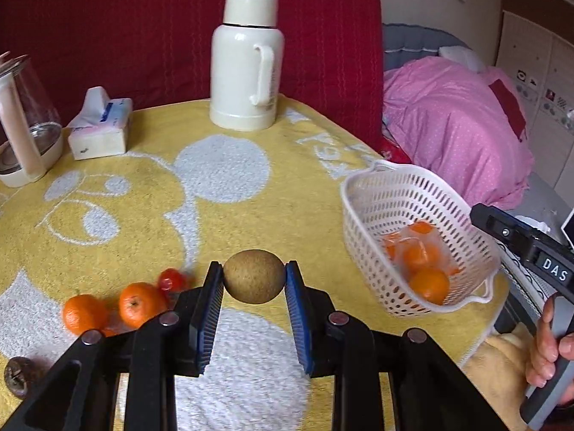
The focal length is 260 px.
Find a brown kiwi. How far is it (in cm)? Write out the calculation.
Pixel: (254, 283)
Endpoints: (254, 249), (254, 304)
Size in pixels = 304 − 249 = 55 px
True size ≈ 2.5 cm
Depth = focal length × true size ÷ size in pixels = 260 × 2.5 ÷ 55 = 11.8 cm
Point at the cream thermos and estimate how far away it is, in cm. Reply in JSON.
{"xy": [246, 61], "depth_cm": 36.4}
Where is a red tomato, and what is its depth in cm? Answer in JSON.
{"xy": [172, 280], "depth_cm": 20.0}
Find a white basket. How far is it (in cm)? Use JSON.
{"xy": [367, 193], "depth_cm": 26.2}
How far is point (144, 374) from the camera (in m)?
0.05
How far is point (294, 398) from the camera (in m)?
0.15
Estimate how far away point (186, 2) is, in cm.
68.6
